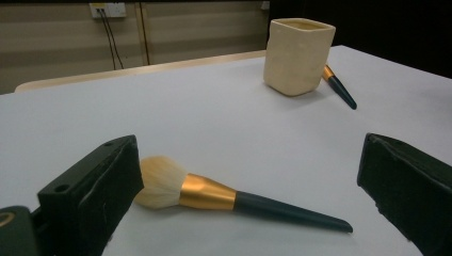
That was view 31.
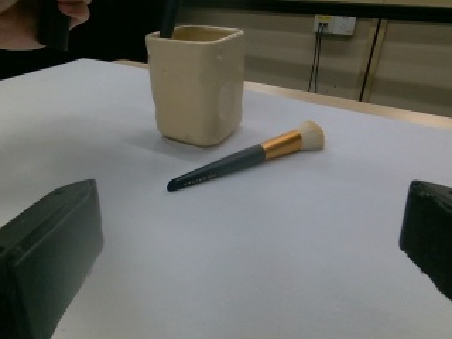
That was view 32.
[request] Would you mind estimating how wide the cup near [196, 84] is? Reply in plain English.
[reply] Close to 9.7cm.
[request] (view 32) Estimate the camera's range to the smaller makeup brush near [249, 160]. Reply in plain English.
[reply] 29.3cm.
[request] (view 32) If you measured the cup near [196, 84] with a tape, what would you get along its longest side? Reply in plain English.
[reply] Approximately 13.6cm.
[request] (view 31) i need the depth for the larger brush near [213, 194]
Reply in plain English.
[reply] It's 19.8cm away.
